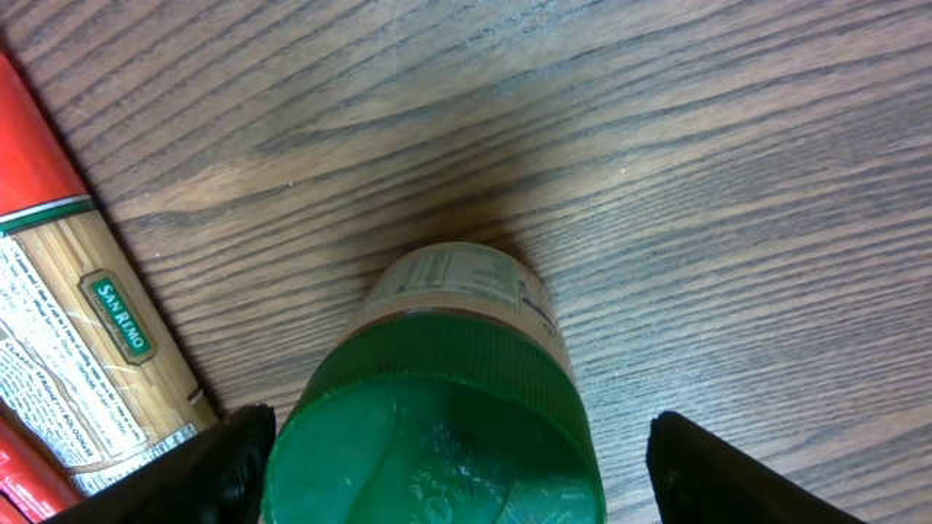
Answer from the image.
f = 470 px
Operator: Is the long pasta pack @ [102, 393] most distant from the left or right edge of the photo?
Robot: Right.
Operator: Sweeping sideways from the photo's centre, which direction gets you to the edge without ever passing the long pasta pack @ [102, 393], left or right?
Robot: Right.
